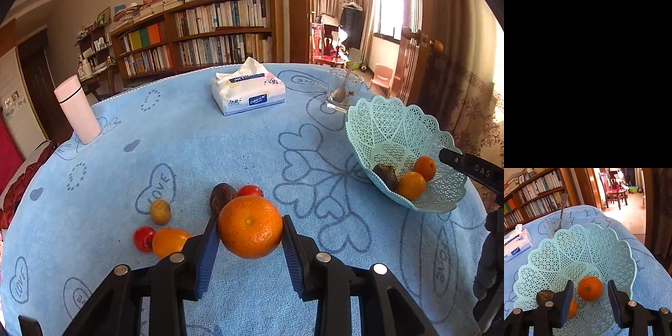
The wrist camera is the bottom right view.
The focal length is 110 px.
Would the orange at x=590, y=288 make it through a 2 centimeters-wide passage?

no

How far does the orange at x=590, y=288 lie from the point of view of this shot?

Around 14.9 centimeters.

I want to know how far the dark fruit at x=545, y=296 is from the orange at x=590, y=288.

I'd say 8.2 centimeters.

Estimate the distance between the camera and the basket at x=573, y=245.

Roughly 23.8 centimeters.

